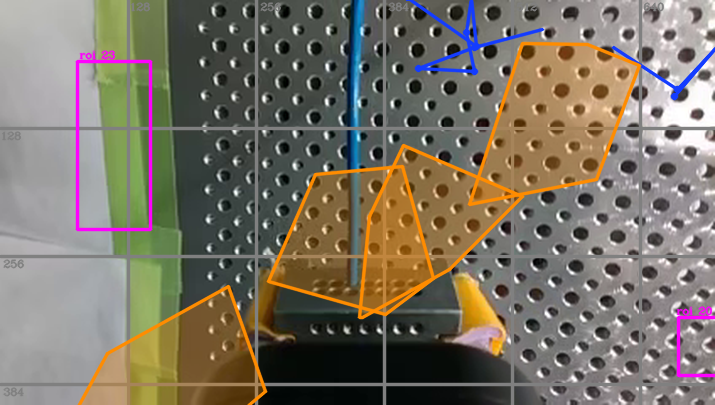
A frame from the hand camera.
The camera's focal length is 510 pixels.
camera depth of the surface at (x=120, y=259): 14.1 inches
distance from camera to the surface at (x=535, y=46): 10.9 inches
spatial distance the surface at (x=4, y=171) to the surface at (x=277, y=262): 8.3 inches
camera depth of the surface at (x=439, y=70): 11.4 inches
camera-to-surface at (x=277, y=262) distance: 13.1 inches
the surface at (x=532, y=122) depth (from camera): 11.3 inches
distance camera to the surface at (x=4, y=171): 14.2 inches
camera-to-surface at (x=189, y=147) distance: 13.0 inches
